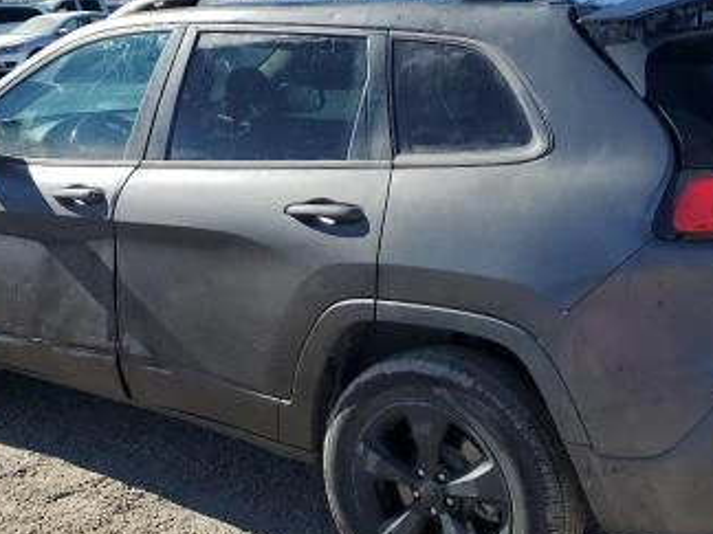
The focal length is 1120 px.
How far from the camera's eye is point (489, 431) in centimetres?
301

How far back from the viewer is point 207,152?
3.70m

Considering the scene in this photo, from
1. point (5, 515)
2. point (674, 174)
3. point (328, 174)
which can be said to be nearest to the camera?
point (674, 174)

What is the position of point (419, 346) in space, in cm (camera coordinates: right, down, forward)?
(18, 23, 327)

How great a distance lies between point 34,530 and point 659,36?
2625 millimetres

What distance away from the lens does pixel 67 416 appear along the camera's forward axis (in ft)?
16.0

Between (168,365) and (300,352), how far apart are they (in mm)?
608

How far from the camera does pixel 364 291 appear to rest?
3178 millimetres

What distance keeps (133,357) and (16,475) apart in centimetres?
86

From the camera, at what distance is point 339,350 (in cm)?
336

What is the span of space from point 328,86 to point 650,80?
3.37ft

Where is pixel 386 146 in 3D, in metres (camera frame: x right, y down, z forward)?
(0.09, -0.35, 3.26)

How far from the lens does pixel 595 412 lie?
9.35 feet

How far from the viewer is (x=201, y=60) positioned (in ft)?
12.5

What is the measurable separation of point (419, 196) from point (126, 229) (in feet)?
3.81

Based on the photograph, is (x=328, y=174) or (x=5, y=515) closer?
(x=328, y=174)

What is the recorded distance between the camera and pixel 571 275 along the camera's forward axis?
111 inches

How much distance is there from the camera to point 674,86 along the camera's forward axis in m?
2.91

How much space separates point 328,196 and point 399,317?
438 mm

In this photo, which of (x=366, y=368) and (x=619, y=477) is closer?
(x=619, y=477)

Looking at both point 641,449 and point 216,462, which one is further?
point 216,462

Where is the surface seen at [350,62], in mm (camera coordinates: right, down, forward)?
(-17, -625, 3412)

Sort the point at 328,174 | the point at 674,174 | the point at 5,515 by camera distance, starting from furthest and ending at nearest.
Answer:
the point at 5,515 → the point at 328,174 → the point at 674,174
